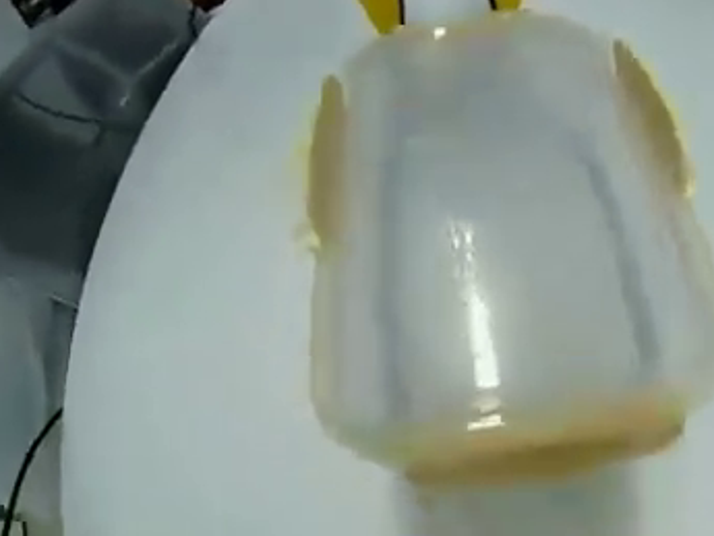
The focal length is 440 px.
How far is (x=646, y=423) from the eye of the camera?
12.9 cm

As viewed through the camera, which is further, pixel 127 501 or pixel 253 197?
pixel 253 197

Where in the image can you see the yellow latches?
[321,170]

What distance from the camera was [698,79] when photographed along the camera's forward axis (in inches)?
8.30

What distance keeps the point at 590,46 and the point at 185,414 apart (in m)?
0.336

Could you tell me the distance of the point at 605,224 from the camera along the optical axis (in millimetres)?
177

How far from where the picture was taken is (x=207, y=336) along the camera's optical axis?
0.721 feet

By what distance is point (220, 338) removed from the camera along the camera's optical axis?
0.708 feet

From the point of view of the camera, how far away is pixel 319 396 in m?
0.181

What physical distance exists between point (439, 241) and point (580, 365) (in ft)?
0.277

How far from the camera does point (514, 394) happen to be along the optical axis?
153 mm

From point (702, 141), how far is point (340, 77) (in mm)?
240

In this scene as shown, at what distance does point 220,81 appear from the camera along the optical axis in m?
0.372

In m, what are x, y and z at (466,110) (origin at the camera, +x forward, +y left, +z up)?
(0.242, -0.058, 0.095)

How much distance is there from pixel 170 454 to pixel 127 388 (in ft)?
0.187

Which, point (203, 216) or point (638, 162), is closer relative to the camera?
point (638, 162)

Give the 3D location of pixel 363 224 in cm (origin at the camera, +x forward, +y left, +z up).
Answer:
(21.9, -0.3, 2.2)

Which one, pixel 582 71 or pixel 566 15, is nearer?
pixel 582 71
